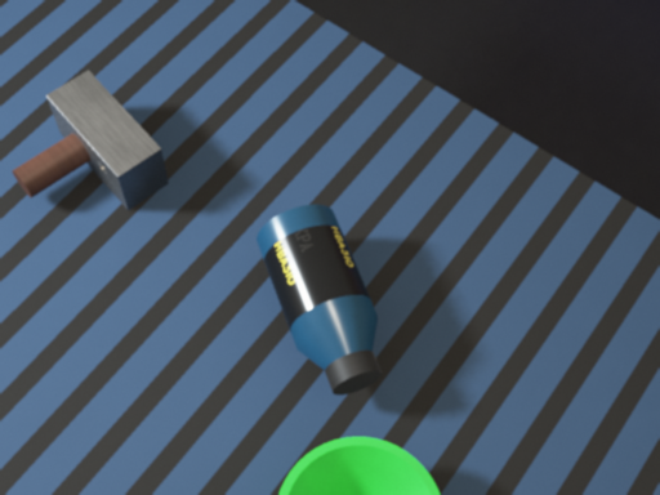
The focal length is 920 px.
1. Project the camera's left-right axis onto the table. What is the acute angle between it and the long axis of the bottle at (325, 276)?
about 70 deg
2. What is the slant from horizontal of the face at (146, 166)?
about 89 deg
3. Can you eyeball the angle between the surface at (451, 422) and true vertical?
about 90 deg
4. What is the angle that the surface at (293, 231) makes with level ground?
about 15 deg
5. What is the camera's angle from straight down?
about 28 deg
